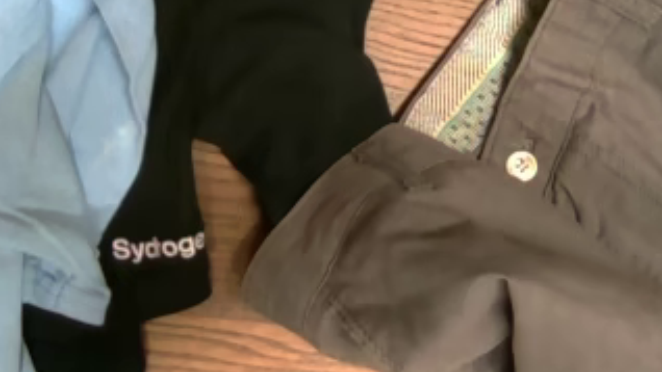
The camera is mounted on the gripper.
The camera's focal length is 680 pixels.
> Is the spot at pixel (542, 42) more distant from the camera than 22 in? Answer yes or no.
no
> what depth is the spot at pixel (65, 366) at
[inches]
~12.3 in
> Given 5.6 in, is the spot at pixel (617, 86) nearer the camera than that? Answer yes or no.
no
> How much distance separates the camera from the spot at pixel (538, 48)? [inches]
~13.0 in
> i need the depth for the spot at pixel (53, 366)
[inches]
~12.2 in
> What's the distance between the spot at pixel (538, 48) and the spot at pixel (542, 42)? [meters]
~0.004 m
